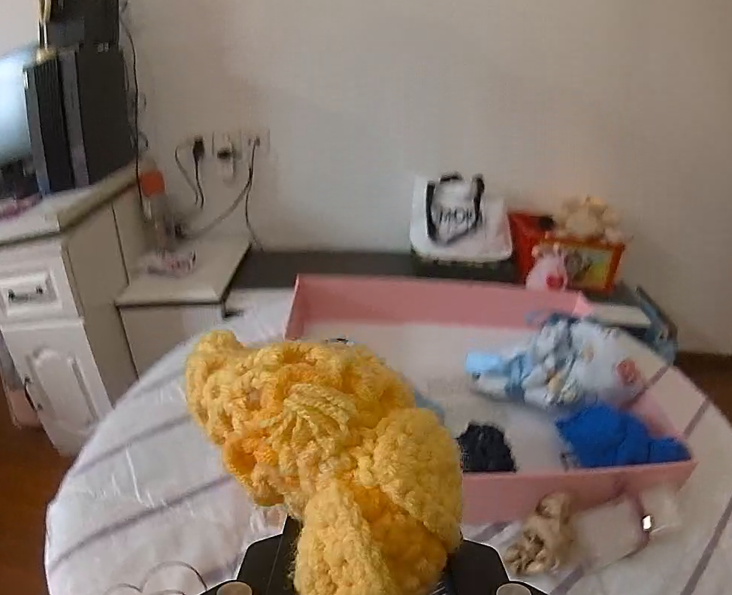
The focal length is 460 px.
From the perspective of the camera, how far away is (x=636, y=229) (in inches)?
63.44

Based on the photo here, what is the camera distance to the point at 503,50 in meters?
1.332

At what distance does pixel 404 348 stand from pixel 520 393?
0.444 ft

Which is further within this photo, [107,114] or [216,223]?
[216,223]

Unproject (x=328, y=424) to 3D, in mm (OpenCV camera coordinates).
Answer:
(-8, 26, 95)

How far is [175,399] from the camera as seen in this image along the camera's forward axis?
40.8 cm

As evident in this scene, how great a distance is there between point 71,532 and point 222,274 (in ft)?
3.683

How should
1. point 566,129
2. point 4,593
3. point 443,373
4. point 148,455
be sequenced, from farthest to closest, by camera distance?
point 566,129 > point 4,593 > point 443,373 > point 148,455

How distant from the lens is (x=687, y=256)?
5.419ft

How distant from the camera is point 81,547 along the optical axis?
26.3cm

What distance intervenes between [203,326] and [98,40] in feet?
3.113

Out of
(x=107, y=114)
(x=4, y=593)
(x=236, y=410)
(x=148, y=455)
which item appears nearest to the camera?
(x=236, y=410)

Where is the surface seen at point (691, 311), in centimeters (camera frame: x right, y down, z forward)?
(146.0, -0.9, 178.1)

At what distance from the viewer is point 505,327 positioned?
54.3 cm

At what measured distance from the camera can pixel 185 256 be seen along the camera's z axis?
1.424m

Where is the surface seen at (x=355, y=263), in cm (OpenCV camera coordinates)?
(-3.3, -11.0, 153.7)

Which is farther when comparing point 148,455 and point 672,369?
point 672,369

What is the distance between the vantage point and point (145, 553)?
26.6cm

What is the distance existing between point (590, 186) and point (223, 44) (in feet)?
4.304

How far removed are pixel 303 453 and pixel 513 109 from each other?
1.565 m

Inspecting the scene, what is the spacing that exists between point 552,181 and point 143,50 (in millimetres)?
1435

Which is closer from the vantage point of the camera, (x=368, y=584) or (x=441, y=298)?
(x=368, y=584)

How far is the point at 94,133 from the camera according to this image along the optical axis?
1.141 m
